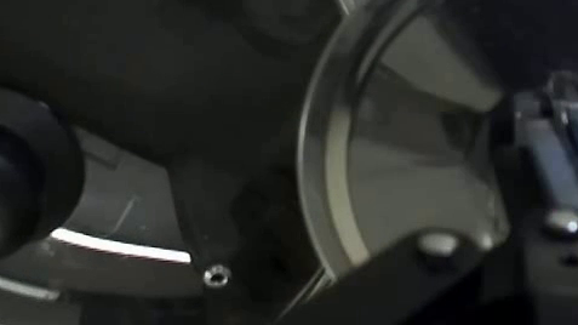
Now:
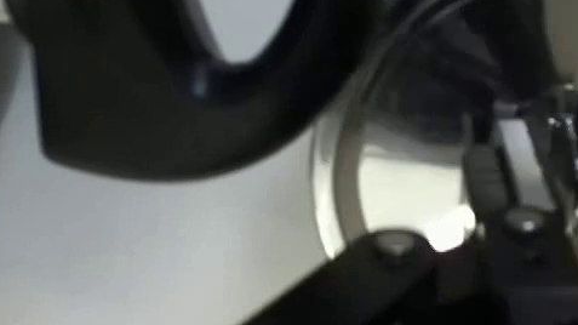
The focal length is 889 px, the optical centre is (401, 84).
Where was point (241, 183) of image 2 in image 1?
hidden
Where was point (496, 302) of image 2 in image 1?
on the gripper
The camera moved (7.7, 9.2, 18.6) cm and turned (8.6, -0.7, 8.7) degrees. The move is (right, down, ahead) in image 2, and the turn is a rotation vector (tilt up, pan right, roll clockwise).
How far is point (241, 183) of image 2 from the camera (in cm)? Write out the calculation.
In image 1: hidden, so can't triangulate
Estimated depth ≈ 25.1 cm
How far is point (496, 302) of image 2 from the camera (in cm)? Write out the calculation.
In image 1: it moves with the camera, so can't triangulate
Estimated depth ≈ 11.1 cm
